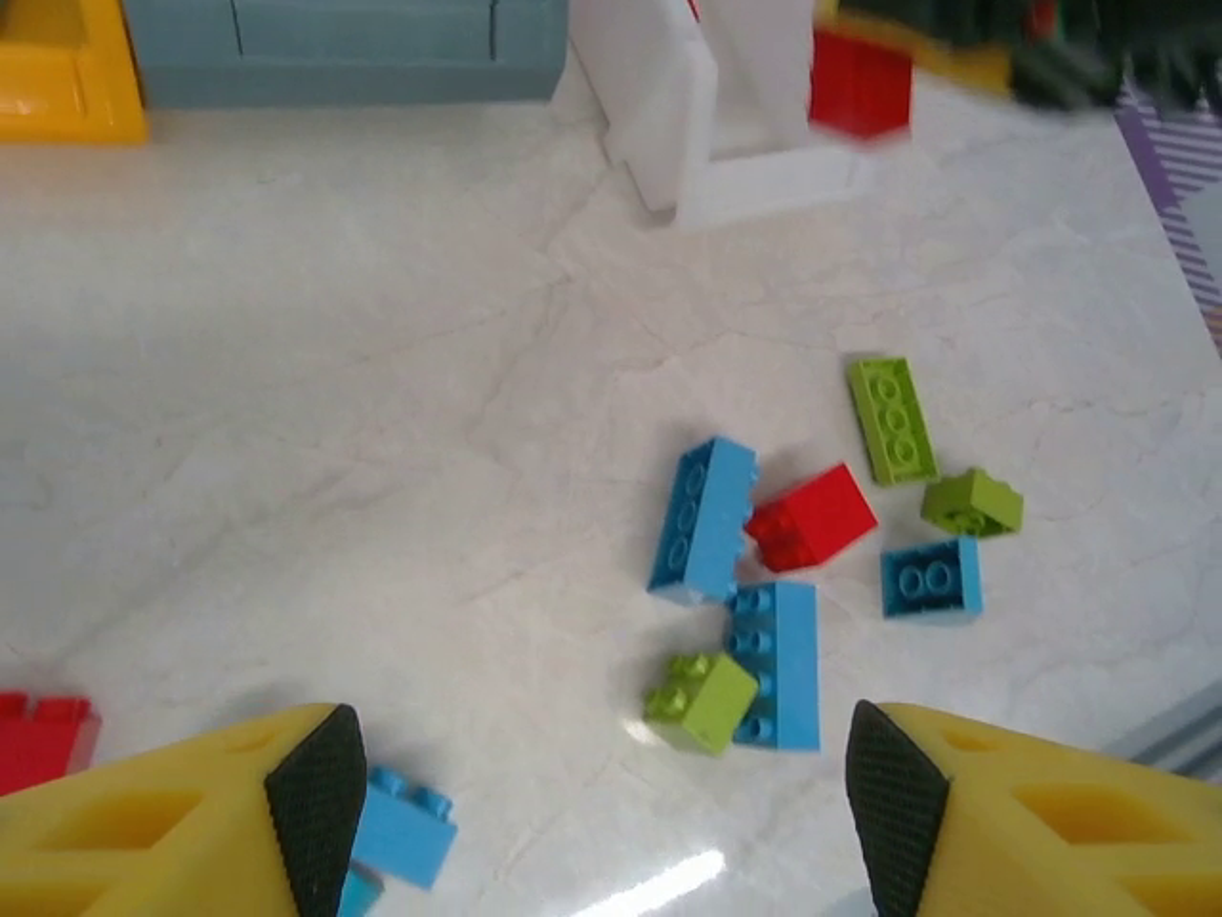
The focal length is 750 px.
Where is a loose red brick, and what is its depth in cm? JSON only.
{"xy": [810, 516], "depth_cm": 30.6}
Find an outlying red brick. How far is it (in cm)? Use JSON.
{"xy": [42, 736], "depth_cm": 19.3}
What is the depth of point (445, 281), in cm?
30.6
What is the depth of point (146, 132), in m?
0.249
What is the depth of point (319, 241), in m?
0.290
